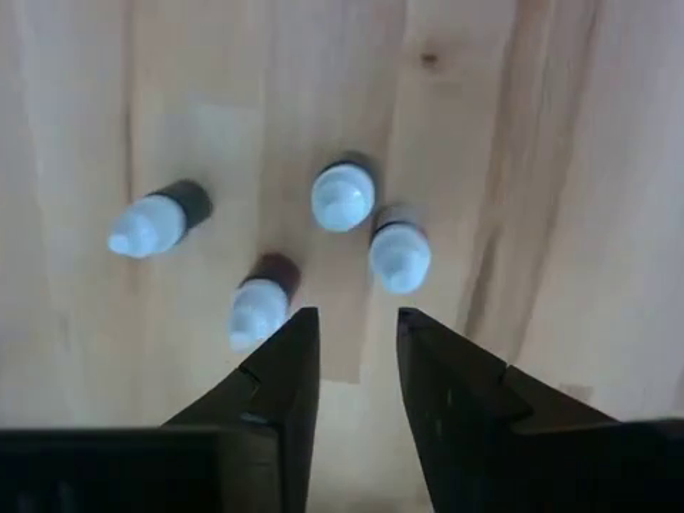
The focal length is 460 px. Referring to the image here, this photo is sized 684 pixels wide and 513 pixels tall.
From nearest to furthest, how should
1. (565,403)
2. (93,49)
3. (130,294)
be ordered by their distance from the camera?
(565,403)
(93,49)
(130,294)

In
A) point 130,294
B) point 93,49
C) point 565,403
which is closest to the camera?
point 565,403

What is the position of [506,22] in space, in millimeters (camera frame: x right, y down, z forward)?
(50, -71, 142)

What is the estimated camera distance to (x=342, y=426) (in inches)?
7.72

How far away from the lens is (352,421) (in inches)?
7.66

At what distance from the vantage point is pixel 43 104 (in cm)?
16.4

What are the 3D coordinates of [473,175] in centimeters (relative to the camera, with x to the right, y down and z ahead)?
(4.4, -2.7, 15.8)

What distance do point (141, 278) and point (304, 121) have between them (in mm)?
91

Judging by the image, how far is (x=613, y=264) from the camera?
0.16 m

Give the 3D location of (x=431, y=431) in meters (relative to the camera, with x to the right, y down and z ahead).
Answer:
(0.016, 0.032, 0.087)

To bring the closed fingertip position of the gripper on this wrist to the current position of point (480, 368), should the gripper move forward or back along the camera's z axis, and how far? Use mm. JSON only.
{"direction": "back", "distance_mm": 32}

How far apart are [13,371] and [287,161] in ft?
0.54

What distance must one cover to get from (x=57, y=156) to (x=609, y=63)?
19.2 centimetres

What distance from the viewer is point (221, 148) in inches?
6.42

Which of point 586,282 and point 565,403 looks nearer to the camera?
point 565,403

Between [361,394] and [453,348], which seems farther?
[361,394]

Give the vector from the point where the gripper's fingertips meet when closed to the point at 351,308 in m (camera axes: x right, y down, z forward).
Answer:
(-0.002, 0.002, 0.069)

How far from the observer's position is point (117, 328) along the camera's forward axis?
192 mm

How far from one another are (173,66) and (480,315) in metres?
0.14

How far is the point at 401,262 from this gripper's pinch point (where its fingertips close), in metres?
0.03

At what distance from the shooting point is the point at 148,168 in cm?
16.8

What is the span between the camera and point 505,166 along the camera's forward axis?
0.16 meters

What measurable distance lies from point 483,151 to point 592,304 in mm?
67

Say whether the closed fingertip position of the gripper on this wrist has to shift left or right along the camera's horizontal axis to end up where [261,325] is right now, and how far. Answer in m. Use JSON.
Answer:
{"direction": "left", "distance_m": 0.030}

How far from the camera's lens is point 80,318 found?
193mm

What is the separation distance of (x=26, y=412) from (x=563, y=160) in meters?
0.25
